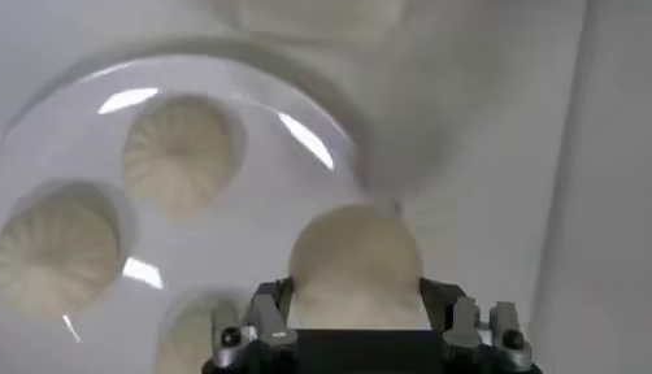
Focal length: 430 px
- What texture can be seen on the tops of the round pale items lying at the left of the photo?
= They have pleated folds that radiate out from the center.
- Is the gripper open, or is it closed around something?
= Its jaws are apart, with a round pale item between them.
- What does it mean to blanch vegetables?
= Boil them briefly, then cool them in ice water
- Say the depth of the spot at (553, 142). (in centimetres) Number only.
= 41.2
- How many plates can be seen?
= One plate
- How far is the spot at (365, 353) located from the spot at (359, 334)? (in centimetres) Number only.
= 1.1
- The spot at (387, 120) or the bun @ (355, 264), farther from camera?
= spot at (387, 120)
- distance from the spot at (387, 120) to the bun @ (355, 264)? (in centimetres) Number only.
= 19.3
